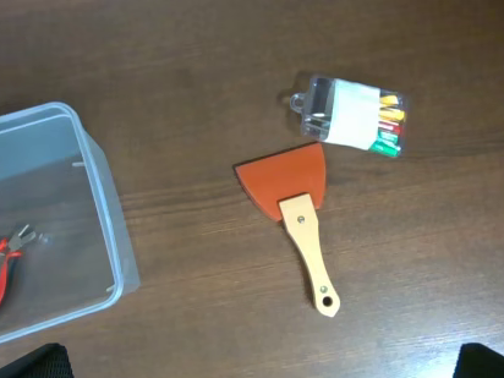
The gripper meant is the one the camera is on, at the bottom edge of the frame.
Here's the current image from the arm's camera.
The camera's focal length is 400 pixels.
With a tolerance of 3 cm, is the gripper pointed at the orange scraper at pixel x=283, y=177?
no
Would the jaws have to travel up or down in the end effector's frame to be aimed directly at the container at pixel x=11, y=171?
down
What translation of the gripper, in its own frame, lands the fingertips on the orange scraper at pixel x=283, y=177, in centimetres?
right by 2.6 cm / down by 6.8 cm / forward by 34.2 cm
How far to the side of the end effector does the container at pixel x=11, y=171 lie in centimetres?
left by 27.0 cm
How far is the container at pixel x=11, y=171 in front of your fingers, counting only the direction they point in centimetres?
33.8 cm
